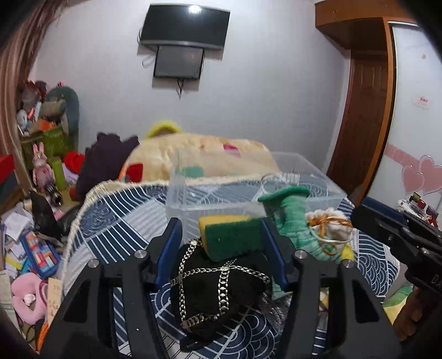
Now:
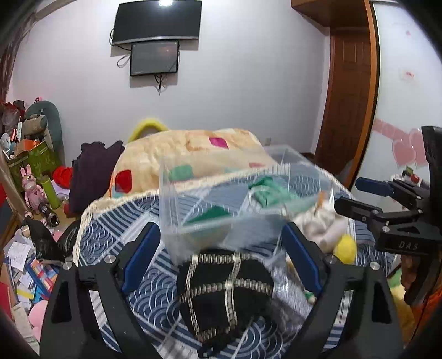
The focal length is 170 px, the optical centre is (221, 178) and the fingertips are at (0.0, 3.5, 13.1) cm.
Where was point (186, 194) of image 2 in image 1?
[195, 188]
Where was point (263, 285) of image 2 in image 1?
[261, 274]
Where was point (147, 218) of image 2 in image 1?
[153, 203]
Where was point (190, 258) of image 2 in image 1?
[190, 242]
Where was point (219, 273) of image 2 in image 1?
[217, 260]
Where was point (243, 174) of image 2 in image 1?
[252, 178]
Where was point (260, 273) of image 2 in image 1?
[260, 263]
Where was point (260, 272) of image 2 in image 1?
[260, 262]
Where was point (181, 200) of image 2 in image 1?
[189, 192]
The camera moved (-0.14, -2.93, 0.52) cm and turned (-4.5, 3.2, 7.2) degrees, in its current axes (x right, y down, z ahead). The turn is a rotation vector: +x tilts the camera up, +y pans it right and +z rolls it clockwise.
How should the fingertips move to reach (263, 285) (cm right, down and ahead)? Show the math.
In image 1: (261, 274)
Lens distortion: too large to triangulate
Depth by eye ≈ 12.6 cm
Right of the camera ≈ 3.7 cm
Down from the camera ≈ 9.5 cm
From the fingertips = (right, down, depth) - fingertips = (3.7, 9.5, 12.6) - (0.0, 3.5, 13.1) = (3.7, 6.0, -0.5) cm
Is that point where the fingertips would close? no
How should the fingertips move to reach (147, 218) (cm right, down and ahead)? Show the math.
In image 1: (153, 203)
Lens distortion: small
Corrected for the turn = (153, 203) rotated by (4.5, -3.2, -7.2) degrees = (145, 199)
Shift in y = 199 - 218 = -19 px
Pixels from centre = 199 - 178 = 21 px
Depth = (focal length · move down - pixels from centre · move ahead) / shift = (170 · (-2.93) - 21 · 0.52) / (-19) = (-498.1 - 10.92) / (-19) = -509.02 / (-19) = 26.8 cm
Right of the camera ≈ -12.8 cm
Down from the camera ≈ 6.8 cm
From the fingertips = (right, down, depth) - fingertips = (-12.8, 6.8, 26.8) - (0.0, 3.5, 13.1) = (-12.8, 3.3, 13.7) cm
Is that point where the fingertips would close? no
